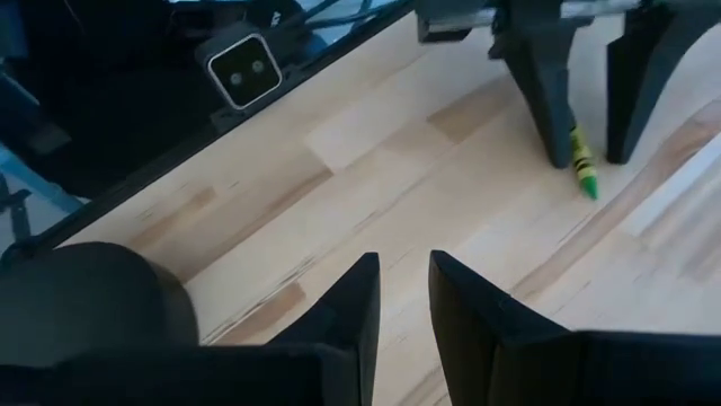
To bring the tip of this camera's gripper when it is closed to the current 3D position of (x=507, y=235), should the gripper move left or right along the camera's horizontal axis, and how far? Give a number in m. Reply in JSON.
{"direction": "right", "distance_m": 0.061}

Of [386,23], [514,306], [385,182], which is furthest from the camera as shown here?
[386,23]

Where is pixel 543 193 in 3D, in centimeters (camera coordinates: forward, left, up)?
(19.2, -9.3, 0.7)

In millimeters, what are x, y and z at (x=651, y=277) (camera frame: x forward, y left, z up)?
(161, -127, -32)

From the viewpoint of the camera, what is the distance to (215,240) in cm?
22.4

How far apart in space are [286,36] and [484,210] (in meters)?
0.192

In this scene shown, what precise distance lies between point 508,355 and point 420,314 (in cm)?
12.3

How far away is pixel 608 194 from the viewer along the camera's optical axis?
184 mm

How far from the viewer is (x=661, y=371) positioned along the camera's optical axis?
3.5 cm

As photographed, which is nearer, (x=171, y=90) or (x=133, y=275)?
(x=133, y=275)

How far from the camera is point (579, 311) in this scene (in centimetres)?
16.0

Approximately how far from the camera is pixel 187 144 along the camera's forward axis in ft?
0.896

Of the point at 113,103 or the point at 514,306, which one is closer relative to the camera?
the point at 514,306

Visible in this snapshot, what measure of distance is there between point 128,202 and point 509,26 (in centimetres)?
26.6

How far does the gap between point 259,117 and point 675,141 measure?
259 millimetres

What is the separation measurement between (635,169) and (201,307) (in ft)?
0.801

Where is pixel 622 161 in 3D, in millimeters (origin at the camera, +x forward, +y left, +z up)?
(188, -132, 23)

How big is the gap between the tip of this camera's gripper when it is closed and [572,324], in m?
0.099

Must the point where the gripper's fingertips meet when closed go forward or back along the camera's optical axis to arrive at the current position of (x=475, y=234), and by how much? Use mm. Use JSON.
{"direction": "forward", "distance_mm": 80}

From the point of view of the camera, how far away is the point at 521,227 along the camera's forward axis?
0.609 feet

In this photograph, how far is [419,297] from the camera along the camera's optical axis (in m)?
0.179

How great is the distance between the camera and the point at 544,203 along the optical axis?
189 millimetres

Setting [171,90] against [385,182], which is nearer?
[385,182]

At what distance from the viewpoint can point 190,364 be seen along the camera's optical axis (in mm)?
35

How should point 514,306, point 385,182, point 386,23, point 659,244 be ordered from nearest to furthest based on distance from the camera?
1. point 514,306
2. point 659,244
3. point 385,182
4. point 386,23

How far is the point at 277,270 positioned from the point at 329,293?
13.5 centimetres

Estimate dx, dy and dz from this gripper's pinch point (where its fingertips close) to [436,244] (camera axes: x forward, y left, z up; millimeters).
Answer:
(82, -26, -1)
